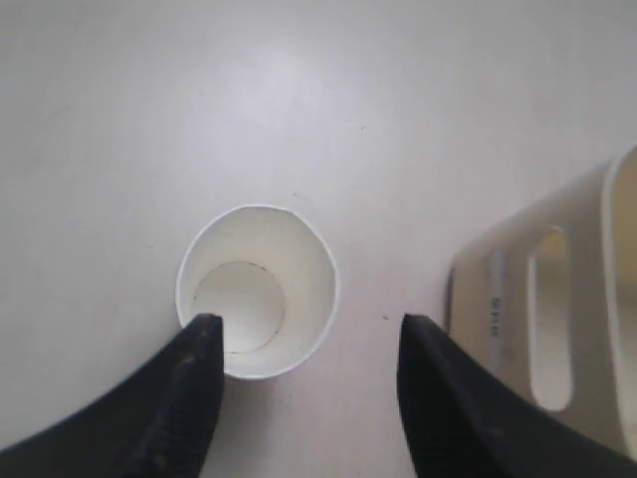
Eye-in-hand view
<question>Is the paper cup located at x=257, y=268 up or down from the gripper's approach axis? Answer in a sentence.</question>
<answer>Move the gripper down.</answer>
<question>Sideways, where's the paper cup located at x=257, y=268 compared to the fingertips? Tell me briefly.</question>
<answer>1.3 inches to the left, roughly.</answer>
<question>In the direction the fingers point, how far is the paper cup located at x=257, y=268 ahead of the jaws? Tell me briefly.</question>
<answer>6.5 inches ahead.</answer>
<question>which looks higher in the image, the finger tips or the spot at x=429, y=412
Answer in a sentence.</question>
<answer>In the image, the finger tips appear higher than the spot at x=429, y=412.</answer>
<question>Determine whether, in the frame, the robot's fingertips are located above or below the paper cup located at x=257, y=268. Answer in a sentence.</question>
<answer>The robot's fingertips appear below the paper cup located at x=257, y=268 in the frame.</answer>
